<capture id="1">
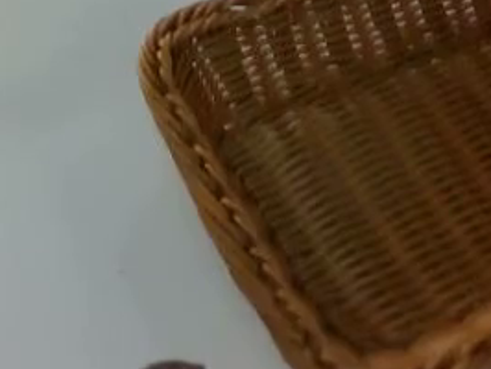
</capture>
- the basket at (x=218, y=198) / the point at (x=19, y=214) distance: 4.3 inches
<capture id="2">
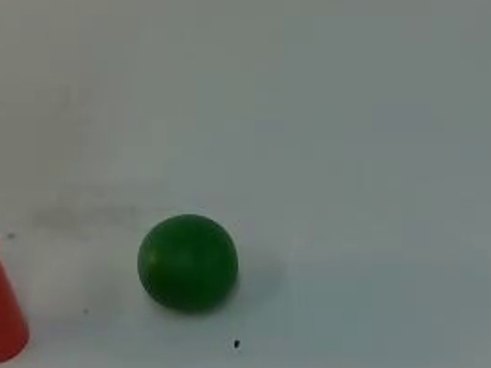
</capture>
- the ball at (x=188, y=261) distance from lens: 18.7 inches
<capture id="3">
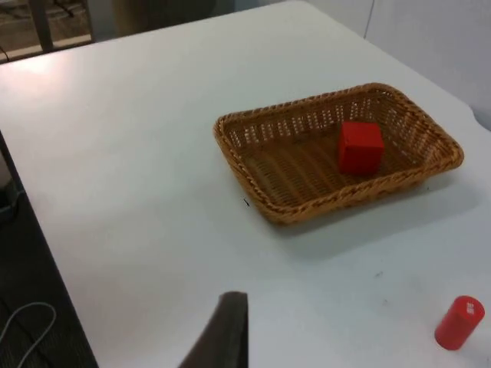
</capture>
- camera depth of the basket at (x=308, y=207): 20.7 inches
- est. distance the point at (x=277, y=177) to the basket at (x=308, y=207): 4.2 inches
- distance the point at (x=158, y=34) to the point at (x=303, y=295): 24.3 inches
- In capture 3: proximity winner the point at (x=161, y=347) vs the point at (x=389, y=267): The point at (x=161, y=347)
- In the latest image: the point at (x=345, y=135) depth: 23.8 inches
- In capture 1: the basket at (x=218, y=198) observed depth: 16.8 inches
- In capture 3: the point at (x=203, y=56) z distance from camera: 33.5 inches
